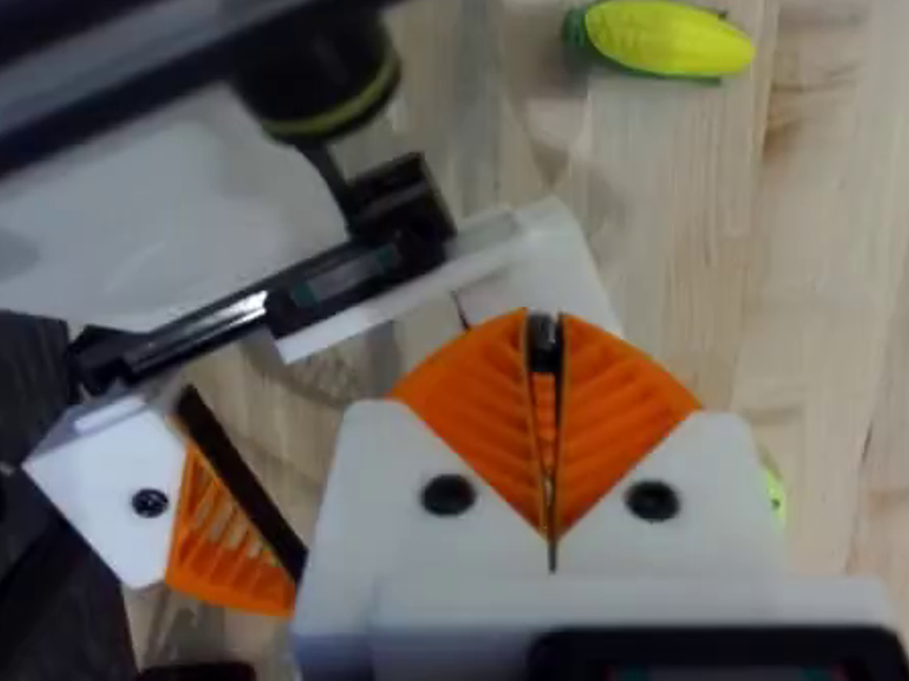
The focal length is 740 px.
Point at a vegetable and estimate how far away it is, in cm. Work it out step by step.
Position in the image: (661, 39)
Edge pixels: (564, 26), (752, 48)
Size in the image = sqrt((752 - 564)^2 + (48 - 26)^2) = 189 px
Physical size ≈ 8.8 cm
Depth = focal length * physical size / size in the image = 740 * 8.8 / 189 = 34.5 cm
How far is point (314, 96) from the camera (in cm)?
7.9
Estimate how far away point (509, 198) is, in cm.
37.7
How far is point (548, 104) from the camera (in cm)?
36.3
